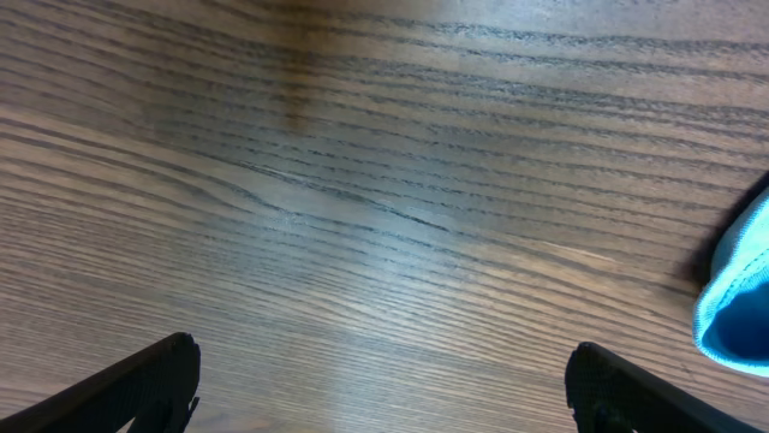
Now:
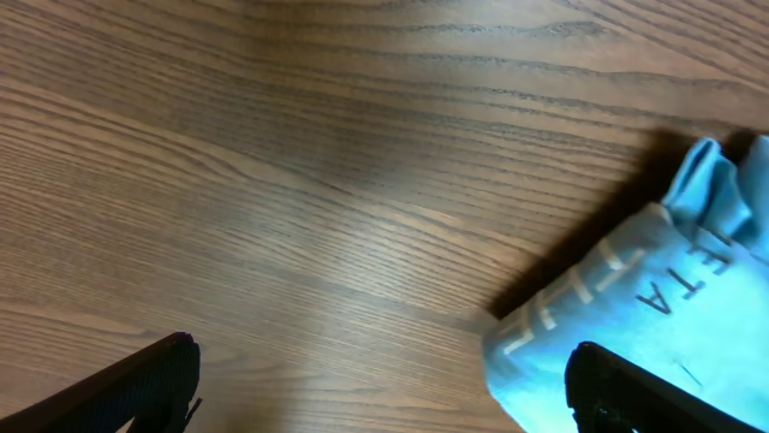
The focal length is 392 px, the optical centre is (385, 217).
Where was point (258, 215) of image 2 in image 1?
[296, 263]
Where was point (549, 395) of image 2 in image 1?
out of view
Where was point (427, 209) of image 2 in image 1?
[563, 248]
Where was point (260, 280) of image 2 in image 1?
[300, 344]
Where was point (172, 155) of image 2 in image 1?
[153, 181]
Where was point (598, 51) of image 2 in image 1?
out of view
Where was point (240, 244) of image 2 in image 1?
[271, 301]
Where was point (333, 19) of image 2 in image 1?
out of view
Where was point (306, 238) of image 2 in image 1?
[370, 291]
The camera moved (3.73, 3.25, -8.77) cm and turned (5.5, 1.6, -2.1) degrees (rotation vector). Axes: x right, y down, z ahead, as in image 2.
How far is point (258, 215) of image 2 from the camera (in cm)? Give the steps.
Match in image 1: (296, 263)
Lens distortion: small
With the camera's turn undone = (296, 263) rotated by (-5.5, -1.6, 2.1) degrees = (281, 299)
Shift in y = 299 - 215 = 84 px
Pixels from centre = 299 - 217 = 82 px
Depth = (focal length × move down - pixels from centre × move ahead) / shift = (392 × 3.25 - 82 × (-8.77)) / 84 = (1274 - (-719.14)) / 84 = 1993.14 / 84 = 23.7 cm
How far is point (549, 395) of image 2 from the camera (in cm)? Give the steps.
Match in image 1: out of view, so can't triangulate
Depth by eye ≈ 22.1 cm
